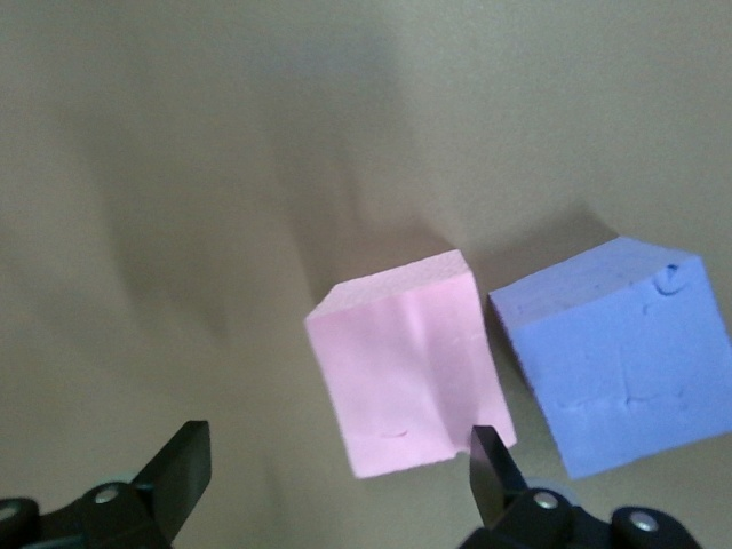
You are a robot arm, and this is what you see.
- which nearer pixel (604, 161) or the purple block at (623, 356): The purple block at (623, 356).
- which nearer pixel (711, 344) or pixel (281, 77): Pixel (711, 344).
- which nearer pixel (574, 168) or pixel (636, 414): Pixel (636, 414).
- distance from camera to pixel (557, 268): 7.4 inches.
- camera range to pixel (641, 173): 7.3 inches.
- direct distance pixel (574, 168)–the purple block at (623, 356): 3.4 inches.
